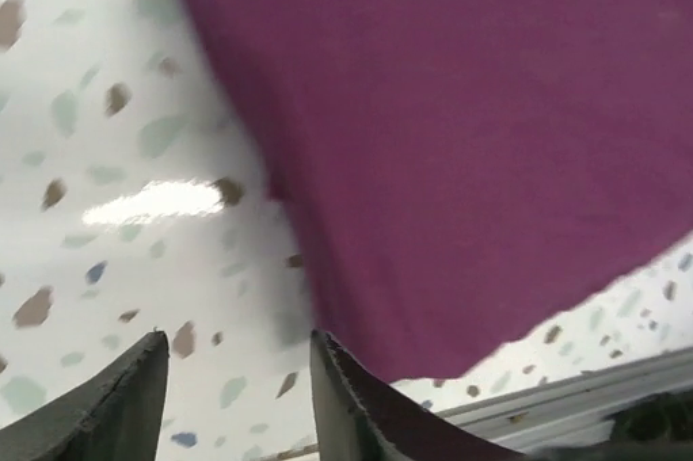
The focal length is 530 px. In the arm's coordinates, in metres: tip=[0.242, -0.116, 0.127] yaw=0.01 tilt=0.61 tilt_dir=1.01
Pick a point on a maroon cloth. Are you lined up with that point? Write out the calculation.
Maroon cloth: pixel (464, 95)
Spot straight below the gripper: (163, 225)
Offset right in the image: about 0.130 m
Offset up in the image: about 0.060 m
Image right, in the arm's axes = (cos(yaw), sin(yaw)) = (cos(0.01), sin(0.01)) = (1.000, 0.010)
Image up, in the arm's axes = (-sin(yaw), cos(yaw)) = (-0.010, 1.000)
Move = offset right * image right + offset up * image up = 0.130 * (1.000, 0.010) + 0.060 * (-0.010, 1.000) = (0.129, 0.061) m
New position = tip + move = (0.242, -0.116) + (0.129, 0.061) = (0.371, -0.055) m
Length of the move = sqrt(0.129^2 + 0.061^2) = 0.143 m
Lined up (within 0.02 m)? 0.143 >= 0.02, so no
